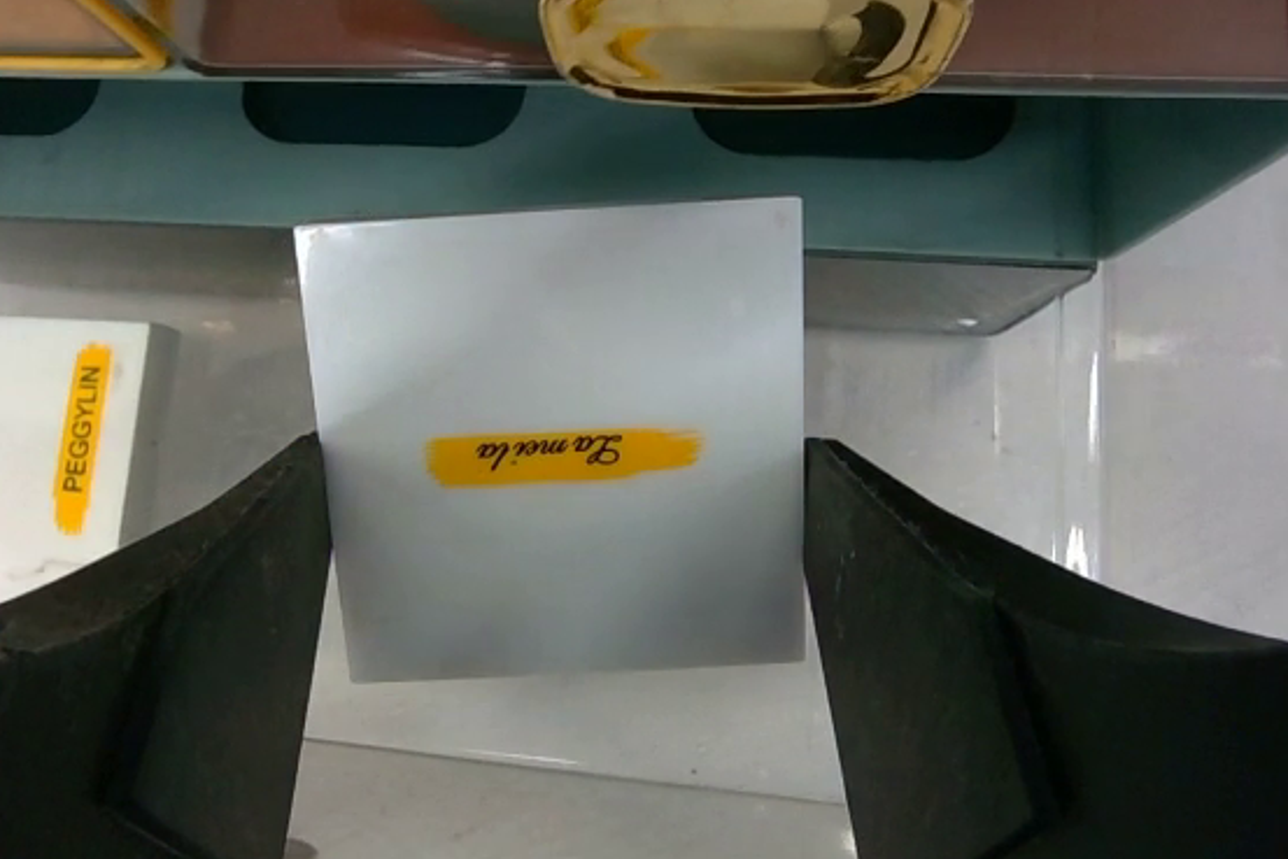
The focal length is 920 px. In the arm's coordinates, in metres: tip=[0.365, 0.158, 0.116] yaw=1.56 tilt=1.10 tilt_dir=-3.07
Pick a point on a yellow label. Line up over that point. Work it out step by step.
Yellow label: pixel (562, 455)
Going straight down, the gripper lands at: (565, 471)
Error right in the image ≈ 0.001 m
Error up in the image ≈ 0.002 m
Image right, in the arm's axes = (cos(yaw), sin(yaw)) = (cos(1.56), sin(1.56)) = (0.011, 1.000)
Image up, in the arm's axes = (-sin(yaw), cos(yaw)) = (-1.000, 0.011)
Move = error right · image right + error up · image up = 0.001 · (0.011, 1.000) + 0.002 · (-1.000, 0.011) = (-0.002, 0.001) m
Target = tip + move = (0.365, 0.158) + (-0.002, 0.001) = (0.363, 0.159) m
Distance to move = √((-0.002)² + 0.001²) = 0.002 m
Lined up before the move (within 0.02 m)? 0.002 < 0.02, so yes
